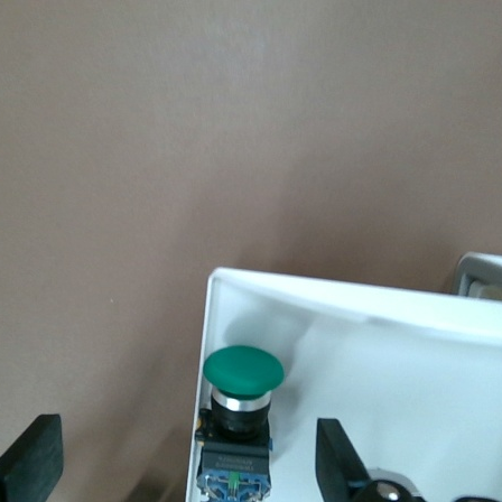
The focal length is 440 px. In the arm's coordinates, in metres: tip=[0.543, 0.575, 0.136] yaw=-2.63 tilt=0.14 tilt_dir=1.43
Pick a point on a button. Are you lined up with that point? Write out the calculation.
Button: at (238, 430)
Spot straight below the gripper: (204, 378)
Offset right in the image ≈ 0.015 m
Offset up in the image ≈ -0.027 m
Image right, in the arm's axes = (cos(yaw), sin(yaw)) = (cos(-2.63), sin(-2.63)) = (-0.872, -0.490)
Image up, in the arm's axes = (-sin(yaw), cos(yaw)) = (0.490, -0.872)
Move = offset right × image right + offset up × image up = 0.015 × (-0.872, -0.490) + (-0.027) × (0.490, -0.872) = (-0.026, 0.016) m
Target = tip + move = (0.543, 0.575) + (-0.026, 0.016) = (0.517, 0.591) m
Distance to move = √((-0.026)² + 0.016²) = 0.031 m
Lined up (within 0.02 m)? 0.031 ≥ 0.02, so no
